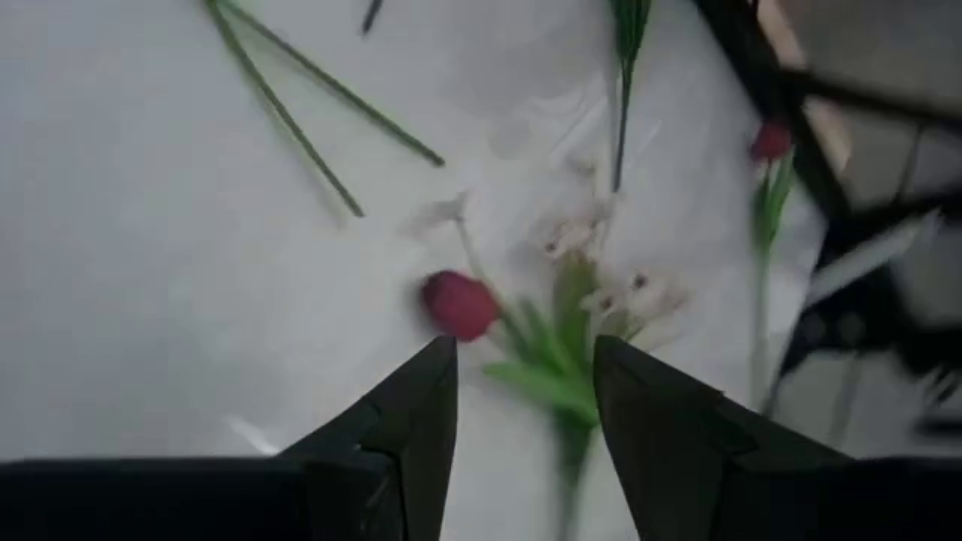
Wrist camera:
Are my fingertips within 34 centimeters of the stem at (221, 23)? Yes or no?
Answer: Yes.
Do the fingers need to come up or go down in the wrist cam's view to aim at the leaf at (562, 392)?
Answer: Down.
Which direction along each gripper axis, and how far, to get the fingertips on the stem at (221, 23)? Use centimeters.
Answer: 15.3 centimeters left / 9.5 centimeters up / 19.4 centimeters forward.
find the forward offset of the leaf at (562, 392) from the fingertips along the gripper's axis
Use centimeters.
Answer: 17.2 centimeters.
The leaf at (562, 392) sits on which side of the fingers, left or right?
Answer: Right.
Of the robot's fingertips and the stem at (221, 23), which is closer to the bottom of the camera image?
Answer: The robot's fingertips.
